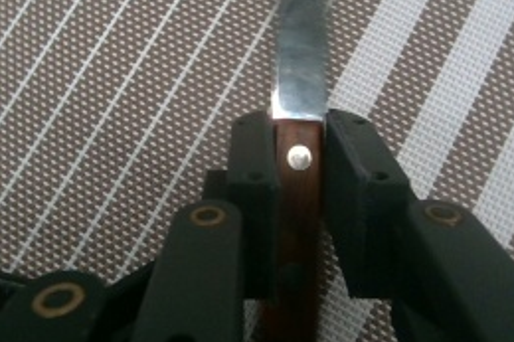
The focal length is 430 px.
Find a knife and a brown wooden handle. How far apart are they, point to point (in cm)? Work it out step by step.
Knife: at (297, 97), depth: about 9.1 cm
Brown wooden handle: at (289, 315), depth: about 8.3 cm
Difference across the image: about 4.3 cm
Depth difference = 9.1 - 8.3 = 0.8 cm
Total distance = sqrt(difference across the image^2 + depth difference^2) = sqrt(4.3^2 + 0.8^2) = 4.4 cm
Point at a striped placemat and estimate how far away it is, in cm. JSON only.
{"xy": [60, 8], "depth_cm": 12.1}
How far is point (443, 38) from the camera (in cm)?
11.5
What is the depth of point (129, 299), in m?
0.07
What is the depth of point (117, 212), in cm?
11.1
